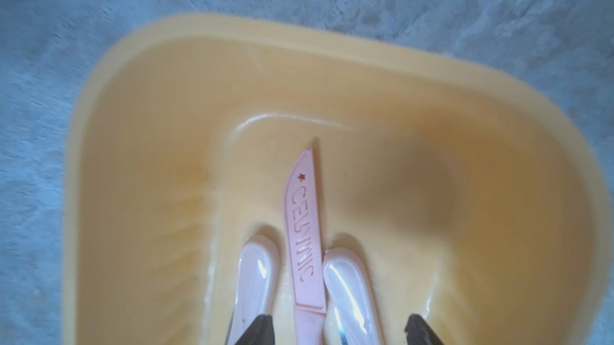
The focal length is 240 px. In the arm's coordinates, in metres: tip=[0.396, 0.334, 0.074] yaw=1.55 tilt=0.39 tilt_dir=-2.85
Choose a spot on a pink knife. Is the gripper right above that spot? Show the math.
Pink knife: pixel (300, 188)
Going straight down, the gripper lands at: (348, 276)
Error right in the image ≈ -0.026 m
Error up in the image ≈ 0.043 m
Image right, in the arm's axes = (cos(yaw), sin(yaw)) = (cos(1.55), sin(1.55)) = (0.021, 1.000)
Image up, in the arm's axes = (-sin(yaw), cos(yaw)) = (-1.000, 0.021)
Move = error right × image right + error up × image up = -0.026 × (0.021, 1.000) + 0.043 × (-1.000, 0.021) = (-0.044, -0.025) m
Goal = tip + move = (0.396, 0.334) + (-0.044, -0.025) = (0.352, 0.309) m
Distance to move = √((-0.044)² + (-0.025)²) = 0.051 m
Lined up (within 0.02 m)? 0.051 ≥ 0.02, so no
